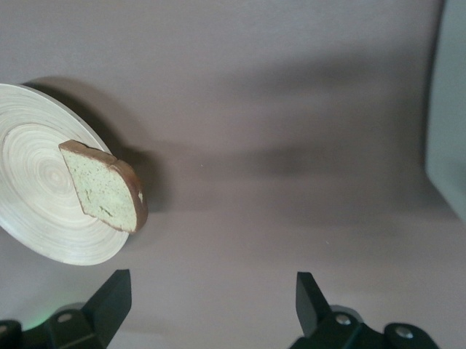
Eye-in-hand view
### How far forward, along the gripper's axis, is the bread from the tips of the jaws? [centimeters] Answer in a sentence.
The axial distance from the jaws to the bread is 20.4 centimeters.

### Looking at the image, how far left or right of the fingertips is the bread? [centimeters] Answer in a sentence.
The sideways correction needed to align the end effector with the bread is 15.4 centimeters to the left.

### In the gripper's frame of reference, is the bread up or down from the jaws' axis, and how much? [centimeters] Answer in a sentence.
To line the gripper up with the bread in its own frame, it must move 1.9 centimeters up.

